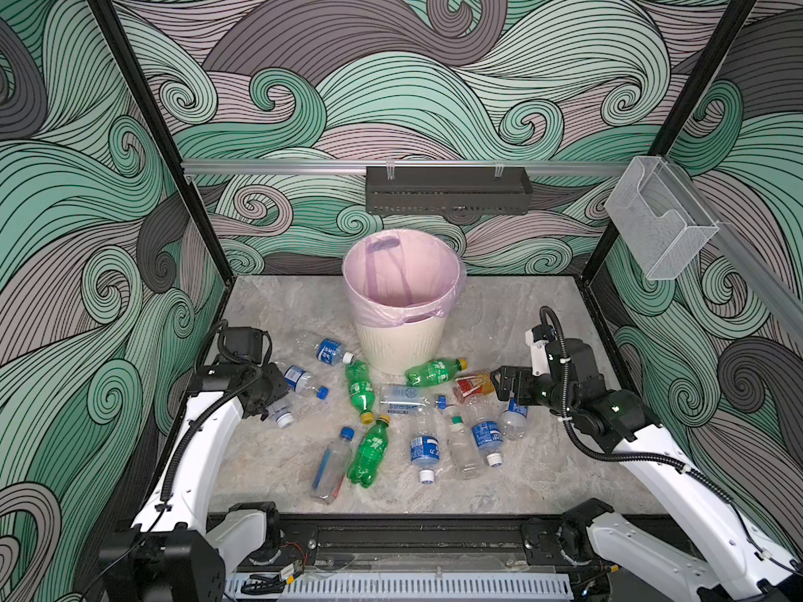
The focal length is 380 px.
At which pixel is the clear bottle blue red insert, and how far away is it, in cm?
(330, 473), 84.1 cm
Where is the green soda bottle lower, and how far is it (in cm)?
(371, 451), 81.2 cm
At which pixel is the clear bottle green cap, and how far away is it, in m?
(465, 456), 0.869 m
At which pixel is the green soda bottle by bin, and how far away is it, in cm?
(436, 371), 94.6 cm
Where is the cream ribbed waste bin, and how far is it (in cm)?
(391, 350), 90.5 cm
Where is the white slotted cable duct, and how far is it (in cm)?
(294, 586), 71.0 cm
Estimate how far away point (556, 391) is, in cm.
61.6
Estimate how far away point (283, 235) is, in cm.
115.2
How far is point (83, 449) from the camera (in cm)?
69.7
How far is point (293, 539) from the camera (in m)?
0.75
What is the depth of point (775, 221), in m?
0.67
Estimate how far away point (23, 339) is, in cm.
58.1
